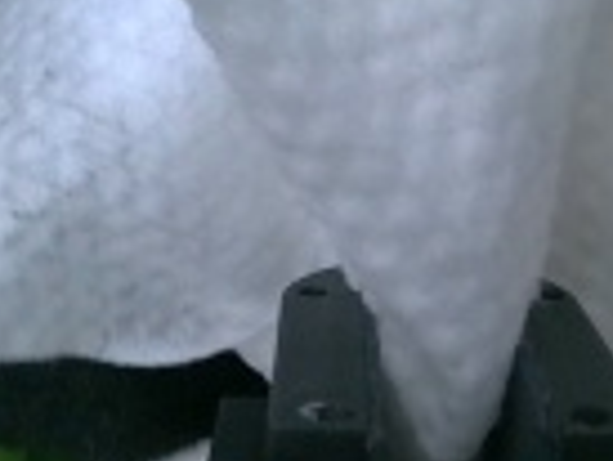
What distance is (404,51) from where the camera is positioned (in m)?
0.078

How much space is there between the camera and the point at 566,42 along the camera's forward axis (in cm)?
8.1

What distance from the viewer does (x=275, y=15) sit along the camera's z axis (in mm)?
80

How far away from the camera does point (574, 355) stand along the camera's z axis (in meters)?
0.084

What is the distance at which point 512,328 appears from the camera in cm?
8.9

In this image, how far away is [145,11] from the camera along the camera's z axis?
12.0 centimetres

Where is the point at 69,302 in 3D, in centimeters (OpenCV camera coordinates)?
(-2.8, 0.9, 11.5)

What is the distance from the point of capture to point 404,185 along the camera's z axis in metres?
0.083

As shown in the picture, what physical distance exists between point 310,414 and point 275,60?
0.029m

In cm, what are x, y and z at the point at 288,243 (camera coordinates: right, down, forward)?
(-0.2, 0.1, 9.8)

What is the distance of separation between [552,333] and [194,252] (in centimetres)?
3.7

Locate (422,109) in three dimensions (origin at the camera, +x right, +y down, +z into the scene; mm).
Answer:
(10, -10, 80)

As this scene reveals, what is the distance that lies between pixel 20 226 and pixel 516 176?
0.170ft

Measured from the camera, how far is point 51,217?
0.372ft

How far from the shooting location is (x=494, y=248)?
0.085 meters

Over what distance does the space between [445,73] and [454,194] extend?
0.010 m
